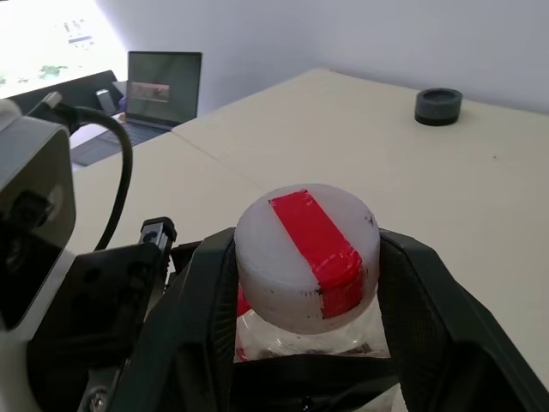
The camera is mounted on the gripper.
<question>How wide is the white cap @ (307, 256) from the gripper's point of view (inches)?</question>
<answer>1.4 inches</answer>
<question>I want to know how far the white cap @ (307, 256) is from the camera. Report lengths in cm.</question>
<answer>7.8 centimeters</answer>
